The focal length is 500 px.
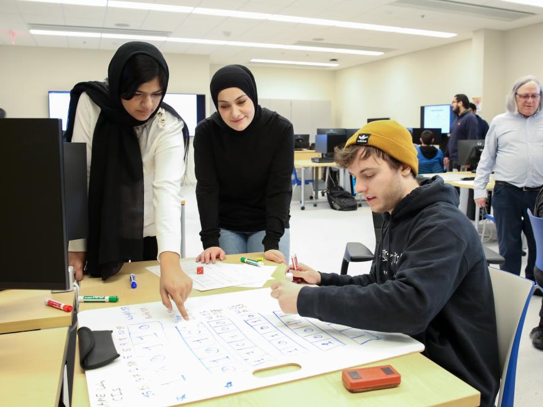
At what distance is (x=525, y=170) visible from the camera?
3.34 meters

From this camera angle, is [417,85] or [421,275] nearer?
[421,275]

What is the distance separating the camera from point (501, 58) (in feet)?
28.6

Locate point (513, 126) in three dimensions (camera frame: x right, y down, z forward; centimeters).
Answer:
(169, -54, 342)

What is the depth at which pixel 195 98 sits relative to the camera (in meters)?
11.4

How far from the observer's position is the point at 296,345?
104cm

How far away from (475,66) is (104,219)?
8677mm

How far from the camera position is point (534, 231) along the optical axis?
7.74 feet

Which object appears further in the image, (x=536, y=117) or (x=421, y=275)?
(x=536, y=117)

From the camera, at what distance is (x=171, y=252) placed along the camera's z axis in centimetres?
139

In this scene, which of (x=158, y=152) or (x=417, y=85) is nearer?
(x=158, y=152)

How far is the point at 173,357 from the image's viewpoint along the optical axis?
1.00 meters

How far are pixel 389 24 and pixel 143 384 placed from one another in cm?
828

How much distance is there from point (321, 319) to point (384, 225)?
43 centimetres

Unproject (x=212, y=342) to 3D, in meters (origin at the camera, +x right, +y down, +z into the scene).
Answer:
(-0.12, 0.30, 1.06)

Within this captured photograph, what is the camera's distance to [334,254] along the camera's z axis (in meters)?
4.93

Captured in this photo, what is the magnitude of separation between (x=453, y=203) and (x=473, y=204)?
15.7ft

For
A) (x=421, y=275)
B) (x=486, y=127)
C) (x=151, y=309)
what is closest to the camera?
(x=421, y=275)

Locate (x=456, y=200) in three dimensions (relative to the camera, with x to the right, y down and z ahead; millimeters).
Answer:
(462, -7, 1230)

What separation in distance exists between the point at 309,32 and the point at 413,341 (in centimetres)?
843

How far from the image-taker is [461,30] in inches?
342

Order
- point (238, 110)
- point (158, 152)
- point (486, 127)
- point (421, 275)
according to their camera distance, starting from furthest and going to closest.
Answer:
point (486, 127)
point (238, 110)
point (158, 152)
point (421, 275)

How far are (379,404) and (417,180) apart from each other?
698 millimetres
